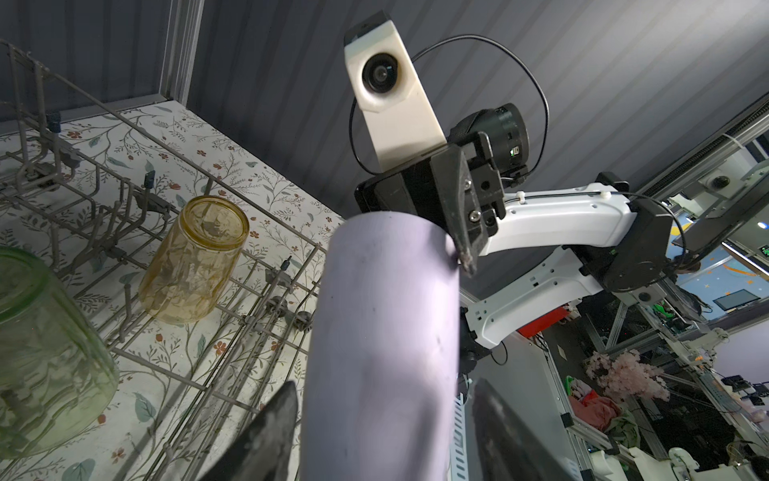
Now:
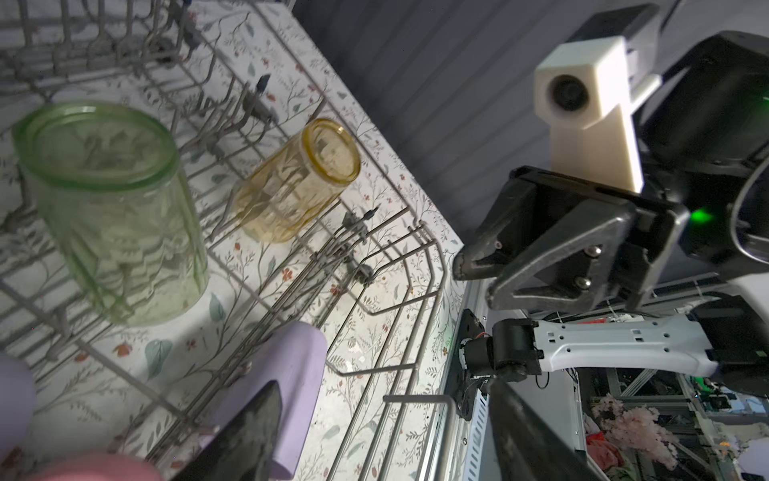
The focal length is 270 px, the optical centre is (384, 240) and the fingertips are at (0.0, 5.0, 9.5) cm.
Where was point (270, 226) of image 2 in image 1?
[186, 307]
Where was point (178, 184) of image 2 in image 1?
[48, 300]
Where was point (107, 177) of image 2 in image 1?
out of view
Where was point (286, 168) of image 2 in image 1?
[175, 250]
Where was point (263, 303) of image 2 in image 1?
[196, 385]
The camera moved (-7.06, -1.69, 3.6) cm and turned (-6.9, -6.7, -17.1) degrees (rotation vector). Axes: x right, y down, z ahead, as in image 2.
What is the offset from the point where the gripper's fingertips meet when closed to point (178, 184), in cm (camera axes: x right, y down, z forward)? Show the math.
Same point in image 1: (48, 300)
Lens distortion: small
Corrected for the turn = (48, 300) rotated by (6.9, 6.7, 17.1) degrees = (120, 178)
Parallax in x = 120 − 178 = -58 px
Pixels from centre = 120 − 384 = -264 px
Depth = (focal length × move right − pixels from centre × move ahead) / parallax = (270 × (-7.06) − (-264) × 3.6) / (-58) = (-1906.2 − (-950.4)) / (-58) = -955.8 / (-58) = 16.5 cm
Right of the camera ≈ -12.6 cm
Down from the camera ≈ -3.2 cm
Offset = (right, down, depth) − fingertips = (-12.6, -3.2, 16.5) − (0.0, 5.0, 9.5) = (-12.6, -8.2, 7.0) cm
Is that point where the fingertips would close? no
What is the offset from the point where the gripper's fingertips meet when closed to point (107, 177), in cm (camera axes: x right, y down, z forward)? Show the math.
Same point in image 1: out of view, so can't triangulate
Estimated depth ≈ 13.3 cm
Right of the camera ≈ -13.7 cm
Down from the camera ≈ -2.9 cm
Offset = (right, down, depth) − fingertips = (-13.7, -2.9, 13.3) − (0.0, 5.0, 9.5) = (-13.7, -7.9, 3.8) cm
Is that point where the fingertips would close? no
